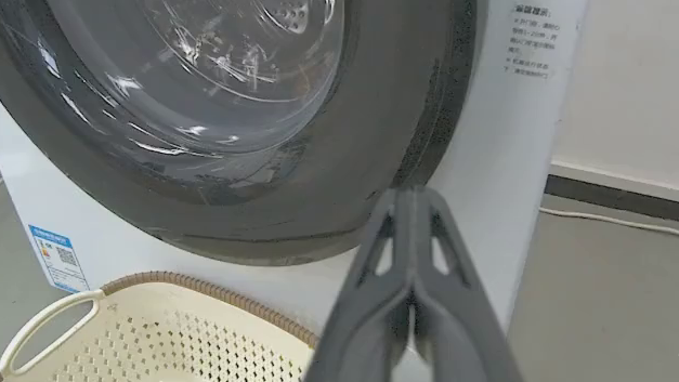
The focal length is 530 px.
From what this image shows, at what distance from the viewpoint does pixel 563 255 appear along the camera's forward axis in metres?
0.85

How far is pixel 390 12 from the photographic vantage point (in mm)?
330

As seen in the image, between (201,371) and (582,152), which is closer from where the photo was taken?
(201,371)

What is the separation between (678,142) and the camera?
82.4 centimetres

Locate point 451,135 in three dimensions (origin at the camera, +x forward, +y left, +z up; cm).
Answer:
(33.7, -7.2, 3.6)

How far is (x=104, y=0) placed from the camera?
51.2 centimetres

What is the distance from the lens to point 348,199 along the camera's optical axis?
41.8 centimetres

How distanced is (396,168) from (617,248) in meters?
0.66

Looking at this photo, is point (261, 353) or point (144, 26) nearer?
point (144, 26)

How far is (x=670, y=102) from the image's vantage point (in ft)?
2.62

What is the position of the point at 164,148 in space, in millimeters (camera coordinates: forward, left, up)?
(511, 161, 39)

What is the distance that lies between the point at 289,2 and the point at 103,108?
0.21 m

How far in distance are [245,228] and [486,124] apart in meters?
0.23

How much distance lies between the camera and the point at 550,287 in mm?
795

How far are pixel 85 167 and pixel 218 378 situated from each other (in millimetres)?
294

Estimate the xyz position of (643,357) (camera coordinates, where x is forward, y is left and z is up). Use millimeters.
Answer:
(683, -413, -228)

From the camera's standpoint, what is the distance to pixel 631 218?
91.5 cm

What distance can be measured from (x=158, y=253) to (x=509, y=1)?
18.83 inches

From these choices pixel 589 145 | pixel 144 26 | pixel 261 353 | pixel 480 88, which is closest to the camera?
pixel 480 88

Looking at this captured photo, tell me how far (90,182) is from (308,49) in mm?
259

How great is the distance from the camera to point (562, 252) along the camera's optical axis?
0.85m

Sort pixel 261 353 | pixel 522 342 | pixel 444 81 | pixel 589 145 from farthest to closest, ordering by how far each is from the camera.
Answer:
1. pixel 589 145
2. pixel 522 342
3. pixel 261 353
4. pixel 444 81

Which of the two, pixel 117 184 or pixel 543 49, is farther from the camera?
pixel 117 184
